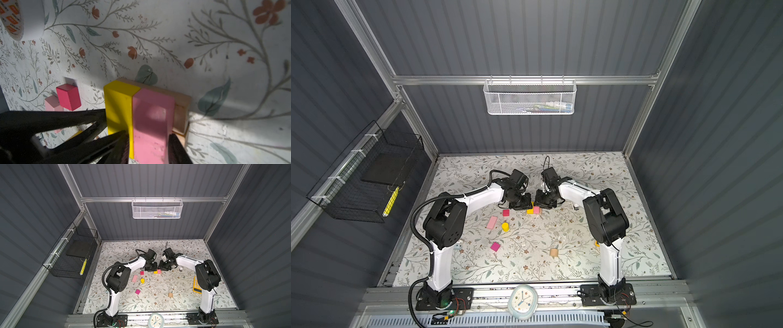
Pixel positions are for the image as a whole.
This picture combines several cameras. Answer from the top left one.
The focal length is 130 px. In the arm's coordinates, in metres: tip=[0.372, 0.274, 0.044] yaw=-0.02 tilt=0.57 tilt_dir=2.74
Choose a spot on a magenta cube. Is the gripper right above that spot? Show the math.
Magenta cube: at (68, 97)
Where the gripper would land: (149, 137)
Error right in the picture ≈ -0.136 m
Error up in the picture ≈ -0.011 m (measured in the arm's xy plane; from this camera angle, the point appears above the landing spot)
Picture right, in the arm's axes = (cos(yaw), sin(yaw)) = (cos(-0.02), sin(-0.02)) = (1.000, -0.020)
Picture up, in the arm's axes = (-sin(yaw), cos(yaw)) = (0.020, 1.000)
Move = error right * picture right + error up * picture up = -0.136 * (1.000, -0.020) + (-0.011) * (0.020, 1.000) = (-0.136, -0.008) m
Goal = tip + move = (0.372, 0.274) + (-0.136, -0.008) = (0.236, 0.266) m
Distance to move = sqrt((-0.136)^2 + (-0.008)^2) = 0.136 m
Lined up (within 0.02 m)? 0.136 >= 0.02, so no
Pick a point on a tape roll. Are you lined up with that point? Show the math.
Tape roll: at (18, 1)
Where the gripper would land: (149, 137)
Error right in the picture ≈ -0.183 m
Error up in the picture ≈ 0.103 m
Picture right, in the arm's axes = (cos(yaw), sin(yaw)) = (cos(-0.02), sin(-0.02)) = (1.000, -0.020)
Picture up, in the arm's axes = (-sin(yaw), cos(yaw)) = (0.020, 1.000)
Move = error right * picture right + error up * picture up = -0.183 * (1.000, -0.020) + 0.103 * (0.020, 1.000) = (-0.181, 0.107) m
Goal = tip + move = (0.372, 0.274) + (-0.181, 0.107) = (0.191, 0.381) m
Distance to move = sqrt((-0.181)^2 + 0.107^2) = 0.210 m
Lined up (within 0.02 m)? 0.210 >= 0.02, so no
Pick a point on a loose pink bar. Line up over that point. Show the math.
Loose pink bar: at (51, 102)
Where the gripper would land: (149, 137)
Error right in the picture ≈ -0.202 m
Error up in the picture ≈ -0.040 m (measured in the arm's xy plane; from this camera angle, the point appears above the landing spot)
Picture right, in the arm's axes = (cos(yaw), sin(yaw)) = (cos(-0.02), sin(-0.02)) = (1.000, -0.020)
Picture up, in the arm's axes = (-sin(yaw), cos(yaw)) = (0.020, 1.000)
Move = error right * picture right + error up * picture up = -0.202 * (1.000, -0.020) + (-0.040) * (0.020, 1.000) = (-0.203, -0.036) m
Goal = tip + move = (0.372, 0.274) + (-0.203, -0.036) = (0.169, 0.238) m
Distance to move = sqrt((-0.203)^2 + (-0.036)^2) = 0.206 m
Lined up before moving (within 0.02 m)? 0.206 >= 0.02, so no
